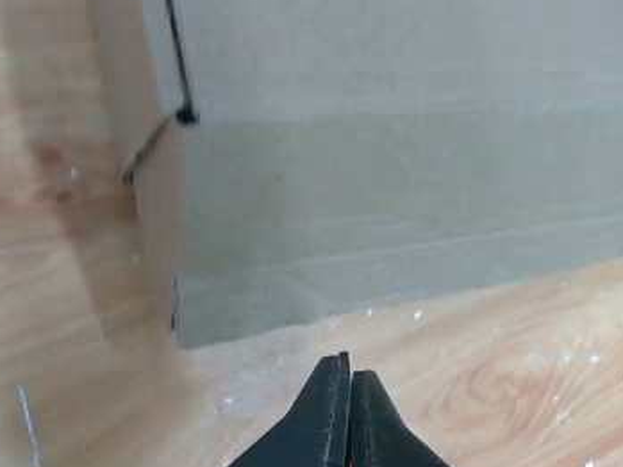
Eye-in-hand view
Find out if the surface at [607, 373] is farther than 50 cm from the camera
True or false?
false
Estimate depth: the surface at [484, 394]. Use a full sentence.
The distance between the lens and the surface at [484, 394] is 23.9 cm.
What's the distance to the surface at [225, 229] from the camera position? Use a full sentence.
The surface at [225, 229] has a depth from the camera of 16.2 cm.
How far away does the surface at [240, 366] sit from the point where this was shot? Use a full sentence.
The camera sees the surface at [240, 366] at a depth of 20.6 cm.
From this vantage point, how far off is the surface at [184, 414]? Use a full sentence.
The range from the camera to the surface at [184, 414] is 19.8 cm.
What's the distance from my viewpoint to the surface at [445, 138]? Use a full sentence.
The picture puts the surface at [445, 138] at a depth of 17.1 cm.
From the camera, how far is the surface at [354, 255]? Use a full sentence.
The camera depth at the surface at [354, 255] is 18.7 cm.
